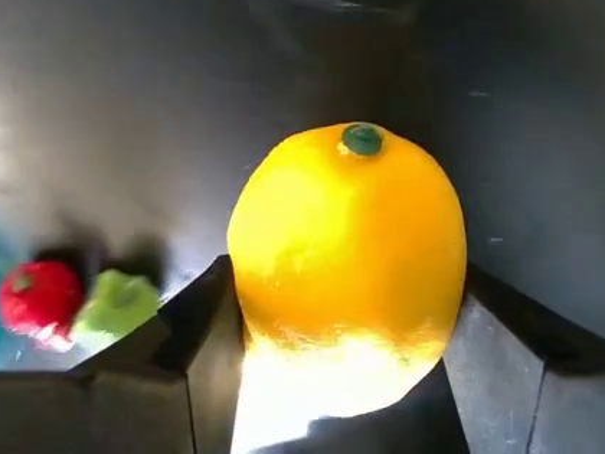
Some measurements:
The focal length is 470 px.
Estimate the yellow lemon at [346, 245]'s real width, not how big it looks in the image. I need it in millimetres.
43 millimetres.
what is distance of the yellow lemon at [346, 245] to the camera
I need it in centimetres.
7.7 centimetres.
